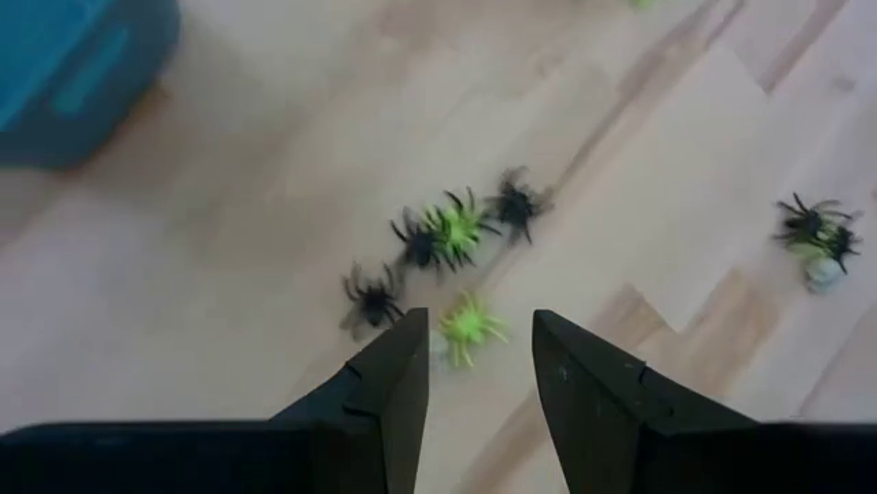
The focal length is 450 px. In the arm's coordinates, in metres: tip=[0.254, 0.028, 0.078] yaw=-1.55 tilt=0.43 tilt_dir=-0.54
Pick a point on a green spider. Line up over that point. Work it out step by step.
Green spider: pixel (470, 324)
Where the gripper would land: (419, 298)
Offset right in the image ≈ 0.024 m
Offset up in the image ≈ -0.011 m
Image right, in the arm's axes = (cos(yaw), sin(yaw)) = (cos(-1.55), sin(-1.55)) = (0.021, -1.000)
Image up, in the arm's axes = (-sin(yaw), cos(yaw)) = (1.000, 0.021)
Move = offset right · image right + offset up · image up = 0.024 · (0.021, -1.000) + (-0.011) · (1.000, 0.021) = (-0.010, -0.024) m
Goal = tip + move = (0.254, 0.028) + (-0.010, -0.024) = (0.244, 0.004) m
Length of the move = √((-0.010)² + (-0.024)²) = 0.026 m
Lined up before the move (within 0.02 m)? 0.026 ≥ 0.02, so no
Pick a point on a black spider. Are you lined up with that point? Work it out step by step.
Black spider: pixel (376, 297)
Where the gripper would land: (419, 298)
Offset right in the image ≈ -0.018 m
Offset up in the image ≈ 0.001 m
Image right, in the arm's axes = (cos(yaw), sin(yaw)) = (cos(-1.55), sin(-1.55)) = (0.021, -1.000)
Image up, in the arm's axes = (-sin(yaw), cos(yaw)) = (1.000, 0.021)
Move = offset right · image right + offset up · image up = -0.018 · (0.021, -1.000) + 0.001 · (1.000, 0.021) = (0.001, 0.018) m
Goal = tip + move = (0.254, 0.028) + (0.001, 0.018) = (0.255, 0.046) m
Length of the move = √(0.001² + 0.018²) = 0.018 m
Lined up (within 0.02 m)? 0.018 < 0.02, so yes
